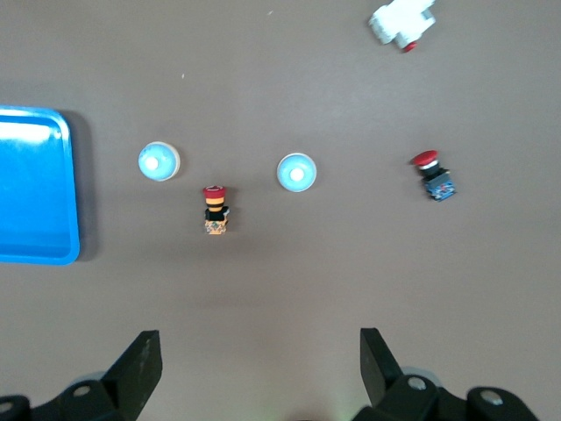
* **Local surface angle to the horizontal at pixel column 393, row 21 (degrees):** 11 deg
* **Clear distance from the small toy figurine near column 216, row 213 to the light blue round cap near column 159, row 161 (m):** 0.05 metres
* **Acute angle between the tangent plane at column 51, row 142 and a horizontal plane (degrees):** 0 deg
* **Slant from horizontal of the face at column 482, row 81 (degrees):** 0 deg
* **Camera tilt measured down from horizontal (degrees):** 77 deg
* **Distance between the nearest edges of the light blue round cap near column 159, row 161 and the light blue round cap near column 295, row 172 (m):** 0.16 metres
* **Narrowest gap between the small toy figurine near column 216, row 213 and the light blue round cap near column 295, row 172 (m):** 0.09 metres
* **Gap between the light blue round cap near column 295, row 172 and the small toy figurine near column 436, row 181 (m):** 0.15 metres
